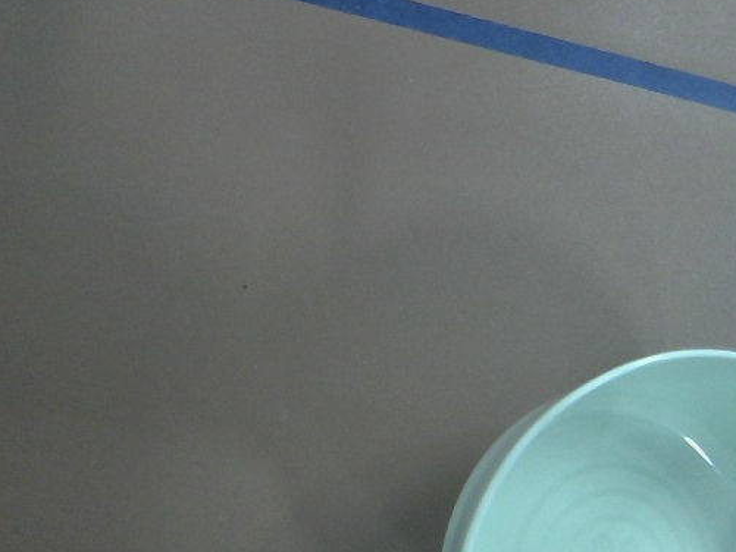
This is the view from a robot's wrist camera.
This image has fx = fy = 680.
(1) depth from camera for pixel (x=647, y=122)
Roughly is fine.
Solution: 25 centimetres
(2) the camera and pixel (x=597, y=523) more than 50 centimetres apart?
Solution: no
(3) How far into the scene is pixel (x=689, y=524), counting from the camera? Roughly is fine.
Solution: 22 centimetres
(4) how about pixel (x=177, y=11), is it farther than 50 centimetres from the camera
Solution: no
